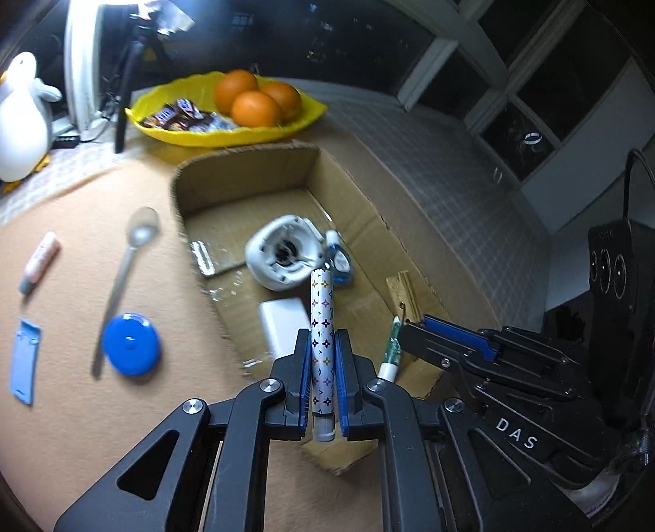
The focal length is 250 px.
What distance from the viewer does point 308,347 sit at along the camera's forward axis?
103 millimetres

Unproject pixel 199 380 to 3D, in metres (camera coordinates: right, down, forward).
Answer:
(-0.096, 0.085, 0.166)

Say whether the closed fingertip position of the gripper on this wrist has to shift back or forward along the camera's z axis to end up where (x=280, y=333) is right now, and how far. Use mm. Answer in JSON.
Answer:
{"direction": "forward", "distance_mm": 49}

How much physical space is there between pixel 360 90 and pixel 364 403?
774 mm

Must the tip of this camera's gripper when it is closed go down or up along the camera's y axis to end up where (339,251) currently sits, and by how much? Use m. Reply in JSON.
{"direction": "up", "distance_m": 0.056}

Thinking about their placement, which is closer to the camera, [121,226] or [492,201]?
[121,226]

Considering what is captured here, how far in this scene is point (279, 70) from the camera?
0.42 metres

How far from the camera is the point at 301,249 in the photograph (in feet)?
0.66

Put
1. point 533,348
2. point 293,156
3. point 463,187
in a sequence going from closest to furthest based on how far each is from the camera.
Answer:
1. point 533,348
2. point 293,156
3. point 463,187

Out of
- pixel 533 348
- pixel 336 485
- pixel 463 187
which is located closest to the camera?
pixel 533 348

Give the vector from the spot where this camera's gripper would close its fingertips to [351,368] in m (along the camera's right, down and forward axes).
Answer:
(0.011, 0.001, -0.043)

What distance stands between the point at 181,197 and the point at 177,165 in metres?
0.09

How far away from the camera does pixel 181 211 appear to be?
21.6 cm

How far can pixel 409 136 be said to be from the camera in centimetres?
57.0

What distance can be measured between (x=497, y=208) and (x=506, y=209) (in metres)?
0.10

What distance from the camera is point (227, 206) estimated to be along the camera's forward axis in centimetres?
24.5

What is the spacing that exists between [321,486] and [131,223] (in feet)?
0.99

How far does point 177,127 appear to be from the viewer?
0.25 metres

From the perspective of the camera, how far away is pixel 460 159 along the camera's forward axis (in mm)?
678

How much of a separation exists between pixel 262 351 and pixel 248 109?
297mm

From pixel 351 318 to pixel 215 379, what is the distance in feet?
0.44

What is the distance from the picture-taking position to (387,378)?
0.20 metres

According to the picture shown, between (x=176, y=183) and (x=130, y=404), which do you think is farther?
(x=176, y=183)

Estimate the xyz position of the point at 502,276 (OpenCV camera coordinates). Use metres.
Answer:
(0.372, 0.008, 0.426)

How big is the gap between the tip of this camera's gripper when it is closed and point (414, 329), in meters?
0.05

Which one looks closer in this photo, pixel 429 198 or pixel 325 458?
pixel 325 458

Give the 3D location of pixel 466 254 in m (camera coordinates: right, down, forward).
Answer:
(0.253, -0.030, 0.393)
